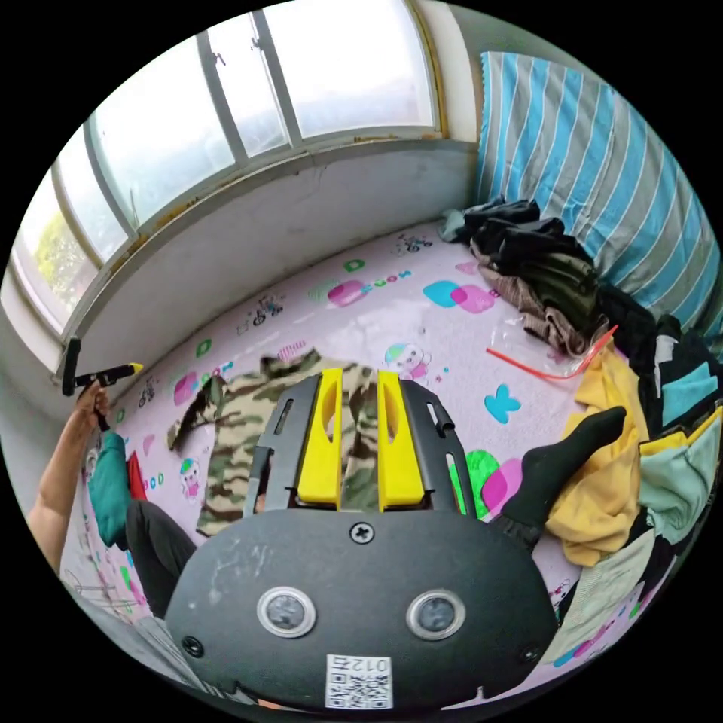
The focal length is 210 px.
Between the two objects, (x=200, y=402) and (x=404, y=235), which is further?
(x=404, y=235)

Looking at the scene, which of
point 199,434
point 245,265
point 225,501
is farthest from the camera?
point 245,265

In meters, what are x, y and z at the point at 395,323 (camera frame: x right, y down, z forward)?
(0.117, -0.158, 0.726)

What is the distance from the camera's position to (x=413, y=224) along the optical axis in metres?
1.102

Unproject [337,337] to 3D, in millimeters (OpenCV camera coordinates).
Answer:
(-88, -110, 737)

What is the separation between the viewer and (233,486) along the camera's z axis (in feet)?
1.661

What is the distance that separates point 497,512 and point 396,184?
55.53 inches

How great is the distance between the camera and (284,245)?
0.884m

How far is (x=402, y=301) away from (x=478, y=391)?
43.4 centimetres

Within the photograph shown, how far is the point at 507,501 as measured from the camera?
0.384 meters

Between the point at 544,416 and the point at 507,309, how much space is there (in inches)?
16.80

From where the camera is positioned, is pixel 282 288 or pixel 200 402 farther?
pixel 282 288

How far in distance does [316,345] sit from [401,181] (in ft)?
3.234

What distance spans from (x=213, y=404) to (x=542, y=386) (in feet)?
3.682

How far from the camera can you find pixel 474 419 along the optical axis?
514 mm

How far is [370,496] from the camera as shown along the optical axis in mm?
454

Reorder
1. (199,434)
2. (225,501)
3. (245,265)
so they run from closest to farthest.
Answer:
(225,501)
(199,434)
(245,265)

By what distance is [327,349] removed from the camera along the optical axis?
715mm

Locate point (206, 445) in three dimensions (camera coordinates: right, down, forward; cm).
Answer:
(-54.6, 27.1, 59.4)

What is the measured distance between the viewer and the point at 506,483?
0.414 metres

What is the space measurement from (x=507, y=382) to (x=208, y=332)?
1303 millimetres

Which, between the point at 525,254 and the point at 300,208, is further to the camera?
the point at 300,208

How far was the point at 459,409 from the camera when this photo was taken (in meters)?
0.537
